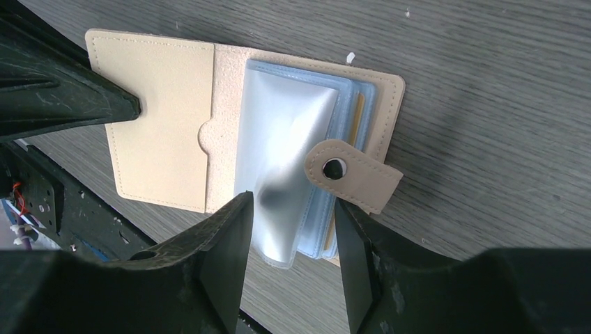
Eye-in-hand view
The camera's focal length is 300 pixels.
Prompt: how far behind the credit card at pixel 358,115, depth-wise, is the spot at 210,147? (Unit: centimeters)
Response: Around 3.7 centimeters deeper.

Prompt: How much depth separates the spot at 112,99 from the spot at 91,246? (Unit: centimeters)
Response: Roughly 16.0 centimeters farther from the camera.

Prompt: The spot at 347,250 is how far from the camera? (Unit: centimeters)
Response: 11.2 centimeters, roughly.

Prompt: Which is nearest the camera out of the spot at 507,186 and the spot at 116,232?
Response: Closer: the spot at 507,186

